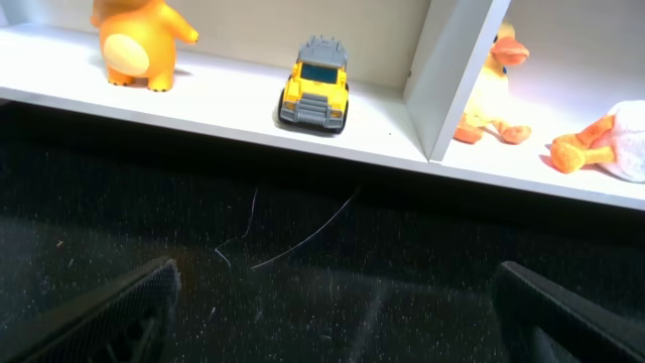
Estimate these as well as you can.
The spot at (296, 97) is 3.6 cm above the shelf.
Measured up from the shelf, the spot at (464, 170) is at 0.0 cm.
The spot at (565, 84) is 5.4 cm above the shelf.
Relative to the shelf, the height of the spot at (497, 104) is 3.7 cm.
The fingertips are 6.4 cm off the shelf.
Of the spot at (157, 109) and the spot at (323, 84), the spot at (323, 84) is higher.
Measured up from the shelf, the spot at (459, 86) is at 6.7 cm.
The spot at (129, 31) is 5.7 cm above the shelf.
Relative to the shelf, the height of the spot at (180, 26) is 6.2 cm.
